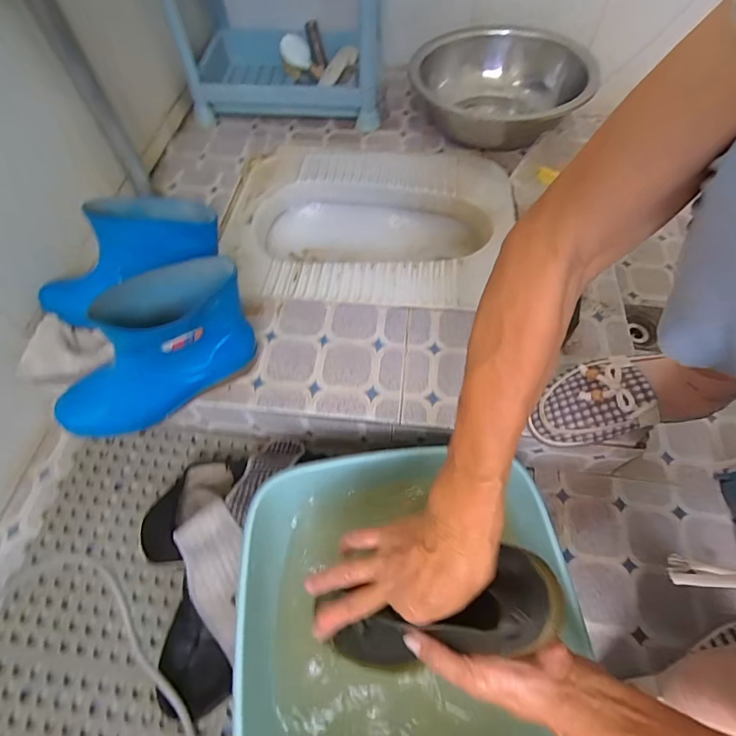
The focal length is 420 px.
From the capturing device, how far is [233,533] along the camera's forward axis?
49.6 cm

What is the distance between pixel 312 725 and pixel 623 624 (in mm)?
368

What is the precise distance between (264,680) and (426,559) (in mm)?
238

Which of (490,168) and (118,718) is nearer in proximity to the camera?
(118,718)

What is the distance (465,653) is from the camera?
32.5cm

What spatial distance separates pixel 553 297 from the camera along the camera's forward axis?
281 mm

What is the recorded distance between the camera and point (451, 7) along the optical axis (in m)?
0.91

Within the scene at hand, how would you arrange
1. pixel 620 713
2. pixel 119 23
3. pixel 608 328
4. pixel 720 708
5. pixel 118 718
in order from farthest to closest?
pixel 119 23
pixel 608 328
pixel 118 718
pixel 720 708
pixel 620 713

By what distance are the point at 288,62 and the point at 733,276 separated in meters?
1.04

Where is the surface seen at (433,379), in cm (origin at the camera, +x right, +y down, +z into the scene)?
(8.4, 1.5, 53.5)

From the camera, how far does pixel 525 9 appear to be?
97.6cm

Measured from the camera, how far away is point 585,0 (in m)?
0.97

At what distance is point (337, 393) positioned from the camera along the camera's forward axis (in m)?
0.53

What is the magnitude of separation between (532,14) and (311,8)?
536 millimetres

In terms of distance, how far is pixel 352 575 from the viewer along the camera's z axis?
346 mm

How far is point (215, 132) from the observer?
846 millimetres

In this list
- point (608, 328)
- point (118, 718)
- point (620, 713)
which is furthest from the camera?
point (608, 328)

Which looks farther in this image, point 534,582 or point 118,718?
point 118,718

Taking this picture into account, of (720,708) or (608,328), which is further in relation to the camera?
(608,328)

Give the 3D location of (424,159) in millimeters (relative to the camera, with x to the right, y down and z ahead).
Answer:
(106, -393, 783)

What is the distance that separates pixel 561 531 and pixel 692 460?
0.738 ft

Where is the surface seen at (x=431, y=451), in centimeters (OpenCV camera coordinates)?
(7.2, 9.4, 46.9)

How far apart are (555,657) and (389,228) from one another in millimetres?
698
